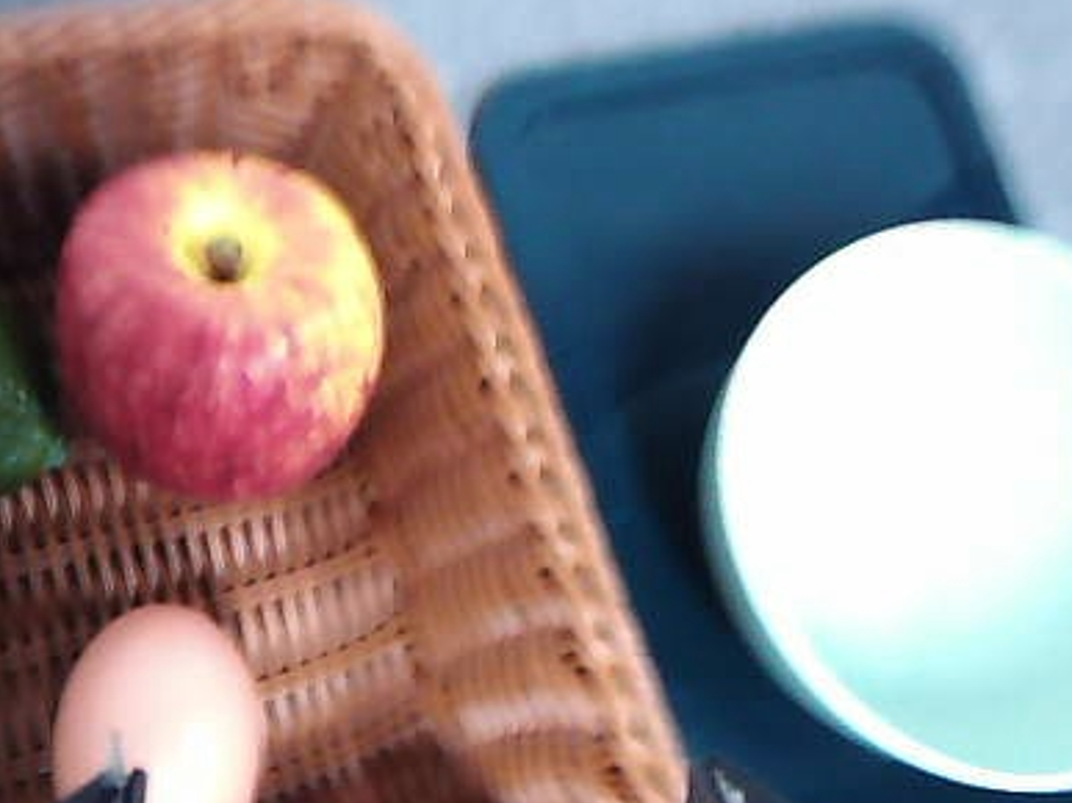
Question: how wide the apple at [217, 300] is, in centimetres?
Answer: 6.7 centimetres.

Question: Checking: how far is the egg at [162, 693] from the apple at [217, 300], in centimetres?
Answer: 8.2 centimetres.

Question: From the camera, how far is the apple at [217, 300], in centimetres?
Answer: 24.9 centimetres.

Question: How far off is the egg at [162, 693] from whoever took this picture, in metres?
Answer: 0.261 metres.

